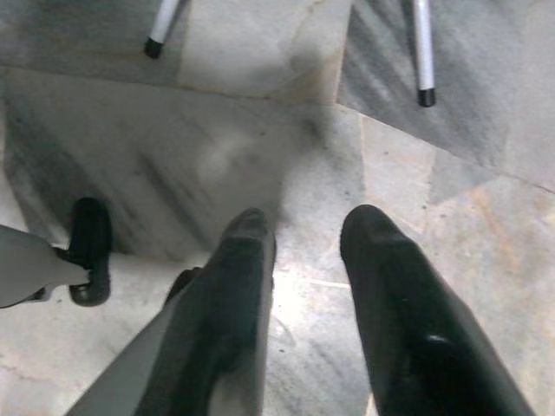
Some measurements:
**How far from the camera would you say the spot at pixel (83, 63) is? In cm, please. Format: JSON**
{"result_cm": 66.1}

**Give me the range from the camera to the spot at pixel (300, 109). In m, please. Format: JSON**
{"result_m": 0.652}

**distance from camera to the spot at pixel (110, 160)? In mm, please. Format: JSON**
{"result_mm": 657}

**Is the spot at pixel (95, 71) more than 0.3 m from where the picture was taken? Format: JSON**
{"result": true}

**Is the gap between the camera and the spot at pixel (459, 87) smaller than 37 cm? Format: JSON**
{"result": false}

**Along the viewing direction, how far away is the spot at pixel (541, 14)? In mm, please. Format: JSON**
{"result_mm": 651}

